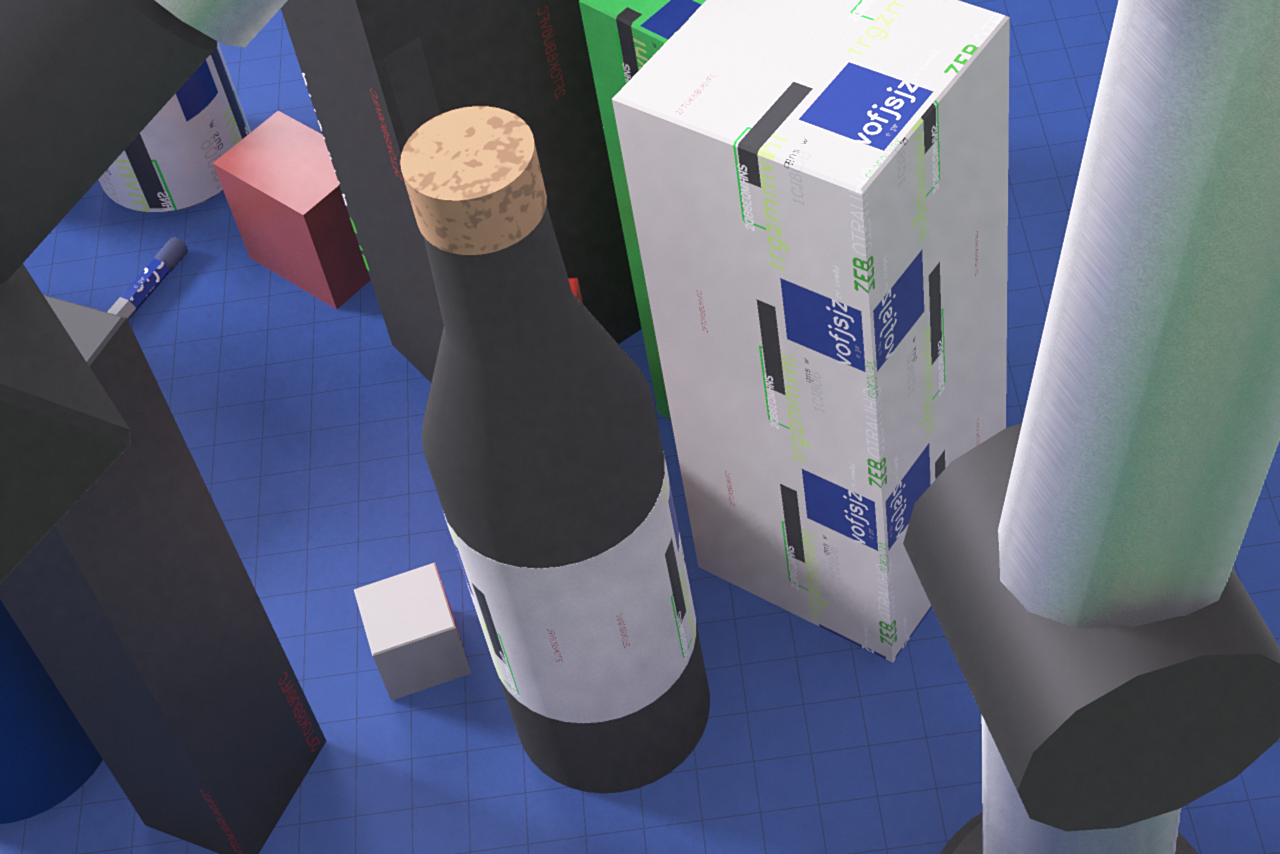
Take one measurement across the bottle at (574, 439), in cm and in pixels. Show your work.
Real size ≈ 5.8 cm
Endpoints: (435, 485), (655, 413)
Apparent size = √((655 − 435)² + (485 − 413)²) = 231 px
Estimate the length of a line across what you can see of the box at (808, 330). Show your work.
Real size ≈ 10.3 cm
Endpoints: (655, 329), (1006, 332)
Apparent size = √((1006 − 655)² + (332 − 329)²) = 351 px
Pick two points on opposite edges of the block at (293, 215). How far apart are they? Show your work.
Real size ≈ 6.9 cm
Endpoints: (258, 126), (328, 304)
Apparent size = √((328 − 258)² + (304 − 126)²) = 191 px
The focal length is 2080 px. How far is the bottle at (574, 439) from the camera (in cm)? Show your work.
Depth = focal length × real size / apparent size = 2080 × 5.8 / 231 = 52.2 cm
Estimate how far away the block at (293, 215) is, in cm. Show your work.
Depth = focal length × real size / apparent size = 2080 × 6.9 / 191 = 75.1 cm
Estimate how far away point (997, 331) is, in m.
0.59
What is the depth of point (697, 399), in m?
0.59
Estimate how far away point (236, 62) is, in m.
0.86
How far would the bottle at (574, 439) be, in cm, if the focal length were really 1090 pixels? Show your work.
Depth = focal length × real size / apparent size = 1090 × 5.8 / 231 = 27.4 cm
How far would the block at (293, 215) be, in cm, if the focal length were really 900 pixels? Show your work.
Depth = focal length × real size / apparent size = 900 × 6.9 / 191 = 32.5 cm
